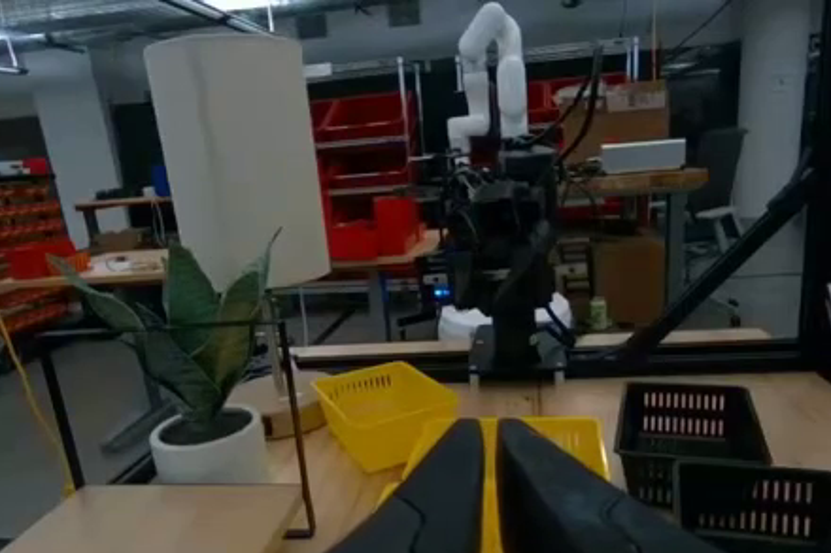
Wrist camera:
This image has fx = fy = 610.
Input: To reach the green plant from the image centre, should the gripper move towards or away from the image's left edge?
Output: Towards.
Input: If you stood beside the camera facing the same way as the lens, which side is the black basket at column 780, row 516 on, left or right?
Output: Right.
